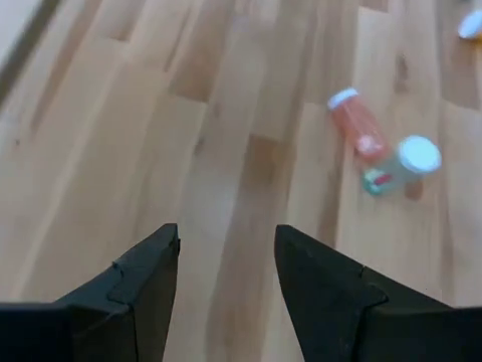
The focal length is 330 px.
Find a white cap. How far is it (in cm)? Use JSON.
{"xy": [420, 157], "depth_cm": 22.4}
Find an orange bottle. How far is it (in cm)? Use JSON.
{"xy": [353, 119], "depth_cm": 28.6}
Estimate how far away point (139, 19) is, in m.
0.324
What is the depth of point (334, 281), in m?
0.069
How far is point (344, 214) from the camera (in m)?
0.269
